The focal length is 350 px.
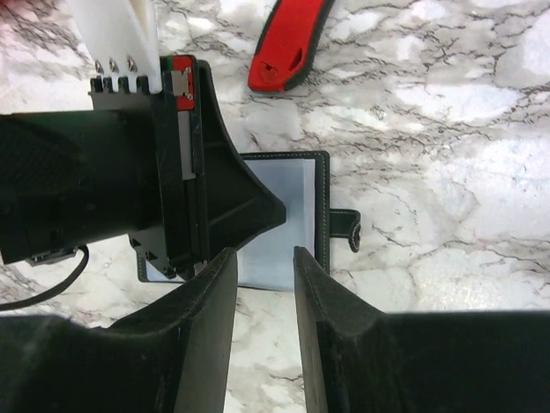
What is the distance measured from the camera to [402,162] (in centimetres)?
23.8

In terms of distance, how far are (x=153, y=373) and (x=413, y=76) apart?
24.0cm

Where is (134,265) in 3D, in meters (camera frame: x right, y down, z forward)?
(-0.120, 0.050, 0.296)

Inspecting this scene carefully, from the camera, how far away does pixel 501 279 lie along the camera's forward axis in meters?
0.23

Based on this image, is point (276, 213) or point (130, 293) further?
point (130, 293)

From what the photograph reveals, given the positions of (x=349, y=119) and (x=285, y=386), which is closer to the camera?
(x=349, y=119)

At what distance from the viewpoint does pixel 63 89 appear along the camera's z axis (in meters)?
0.29

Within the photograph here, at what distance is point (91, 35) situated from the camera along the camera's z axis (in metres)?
0.15

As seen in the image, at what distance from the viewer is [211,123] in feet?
0.55

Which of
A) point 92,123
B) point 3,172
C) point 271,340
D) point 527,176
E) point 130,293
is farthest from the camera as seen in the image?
point 130,293

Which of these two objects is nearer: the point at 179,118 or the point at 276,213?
the point at 179,118

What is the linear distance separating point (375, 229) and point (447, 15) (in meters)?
0.15

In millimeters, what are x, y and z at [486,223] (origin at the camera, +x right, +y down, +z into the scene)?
(142, 12, 229)

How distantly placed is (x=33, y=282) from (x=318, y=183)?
0.932 feet

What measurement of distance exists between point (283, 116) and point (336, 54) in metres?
0.06

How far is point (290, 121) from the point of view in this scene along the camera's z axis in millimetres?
253

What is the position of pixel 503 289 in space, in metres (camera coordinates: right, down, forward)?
(0.155, 0.056, 0.231)

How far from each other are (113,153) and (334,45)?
6.86 inches

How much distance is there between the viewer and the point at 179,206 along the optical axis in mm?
147

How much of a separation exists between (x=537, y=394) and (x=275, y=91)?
0.23 m

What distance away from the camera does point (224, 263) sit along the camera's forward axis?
0.12 m

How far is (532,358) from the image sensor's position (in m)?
0.03

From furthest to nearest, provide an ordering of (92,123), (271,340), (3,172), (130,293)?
1. (130,293)
2. (271,340)
3. (92,123)
4. (3,172)
